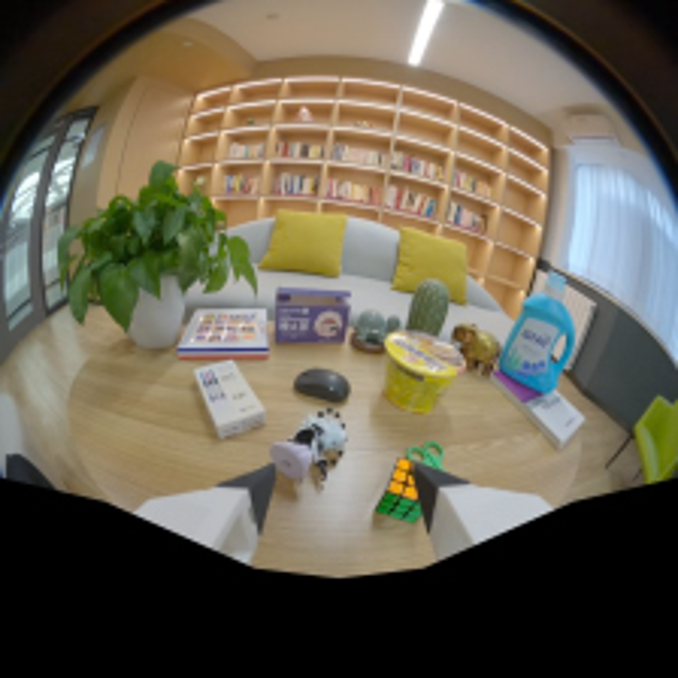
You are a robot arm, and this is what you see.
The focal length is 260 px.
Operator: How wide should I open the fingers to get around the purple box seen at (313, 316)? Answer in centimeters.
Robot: Something like 10.8 cm.
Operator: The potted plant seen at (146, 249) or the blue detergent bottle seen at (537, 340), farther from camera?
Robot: I think the blue detergent bottle.
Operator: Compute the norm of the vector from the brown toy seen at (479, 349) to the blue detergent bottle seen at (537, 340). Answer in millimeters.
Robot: Roughly 146 mm.
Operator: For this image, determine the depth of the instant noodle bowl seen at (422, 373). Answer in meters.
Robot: I'd say 0.372 m.
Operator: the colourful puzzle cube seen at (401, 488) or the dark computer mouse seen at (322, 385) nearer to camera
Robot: The colourful puzzle cube is closer.
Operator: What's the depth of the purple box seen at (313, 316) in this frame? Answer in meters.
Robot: Depth: 0.568 m.
